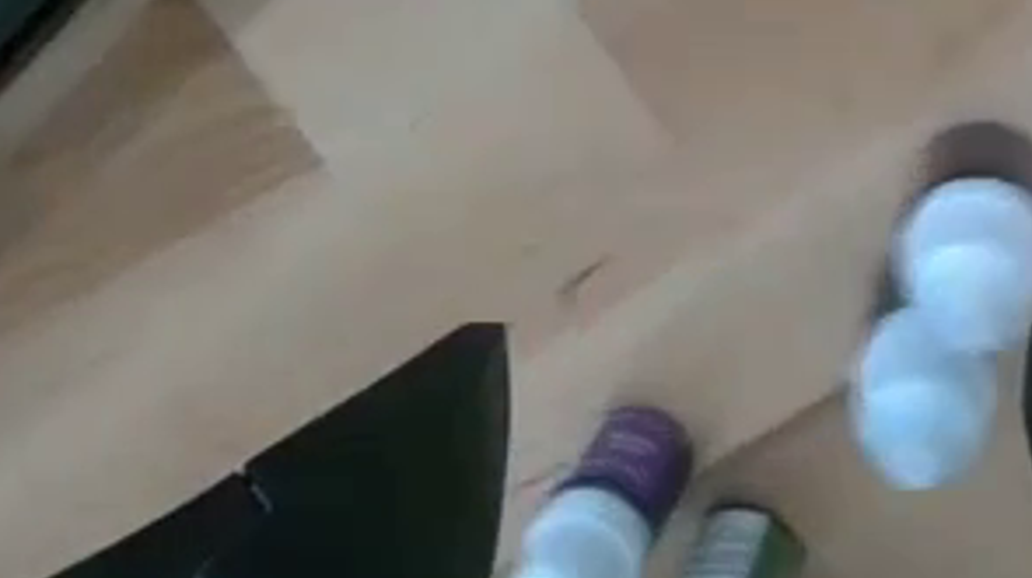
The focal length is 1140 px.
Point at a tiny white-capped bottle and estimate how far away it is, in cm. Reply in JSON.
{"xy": [592, 530], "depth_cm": 16.6}
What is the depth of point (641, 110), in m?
0.176
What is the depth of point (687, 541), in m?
0.201
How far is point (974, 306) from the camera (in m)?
0.128
